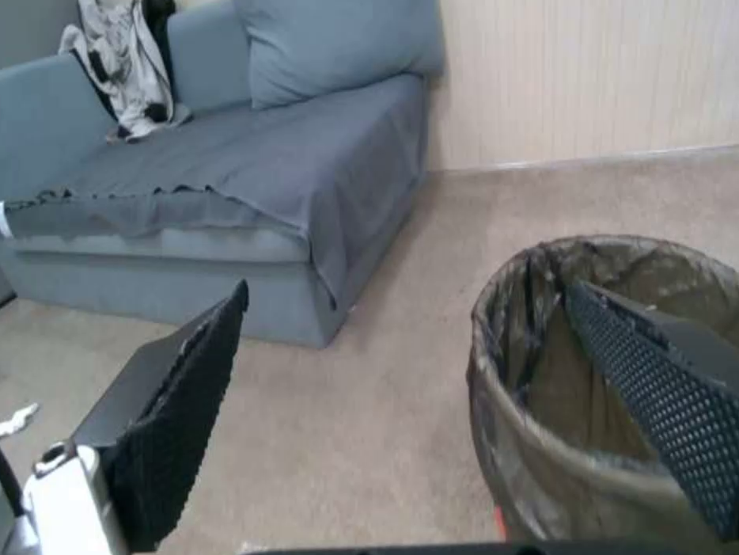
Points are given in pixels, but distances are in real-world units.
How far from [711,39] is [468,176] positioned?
2.294ft

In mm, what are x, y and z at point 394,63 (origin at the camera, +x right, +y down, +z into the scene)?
(76, -494, 1203)

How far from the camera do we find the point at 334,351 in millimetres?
855

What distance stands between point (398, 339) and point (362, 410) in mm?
170

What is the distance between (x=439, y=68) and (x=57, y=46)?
5.034 feet

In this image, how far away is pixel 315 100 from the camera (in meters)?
1.230

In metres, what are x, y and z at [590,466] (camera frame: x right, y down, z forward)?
(0.147, 0.095, 0.256)

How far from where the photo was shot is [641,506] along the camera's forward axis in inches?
9.63

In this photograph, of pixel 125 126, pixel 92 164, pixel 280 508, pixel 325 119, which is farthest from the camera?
pixel 125 126

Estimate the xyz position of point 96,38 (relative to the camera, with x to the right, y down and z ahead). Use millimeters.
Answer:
(-1094, -720, 1553)

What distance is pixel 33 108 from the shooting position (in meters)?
1.403

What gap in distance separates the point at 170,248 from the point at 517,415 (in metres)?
0.817

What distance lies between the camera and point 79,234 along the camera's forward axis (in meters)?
1.027

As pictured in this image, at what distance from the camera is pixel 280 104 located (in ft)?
4.274

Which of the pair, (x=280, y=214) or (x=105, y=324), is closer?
(x=280, y=214)

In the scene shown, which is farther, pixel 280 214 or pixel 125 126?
pixel 125 126

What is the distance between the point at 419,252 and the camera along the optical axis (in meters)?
1.079

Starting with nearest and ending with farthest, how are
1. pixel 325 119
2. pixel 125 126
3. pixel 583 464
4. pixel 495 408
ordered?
pixel 583 464, pixel 495 408, pixel 325 119, pixel 125 126

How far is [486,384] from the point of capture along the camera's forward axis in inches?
13.05

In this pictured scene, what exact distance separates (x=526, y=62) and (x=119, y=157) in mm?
1318

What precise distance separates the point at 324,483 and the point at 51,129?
1534 millimetres

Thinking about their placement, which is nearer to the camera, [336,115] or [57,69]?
[336,115]

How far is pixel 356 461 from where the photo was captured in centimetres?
63.4
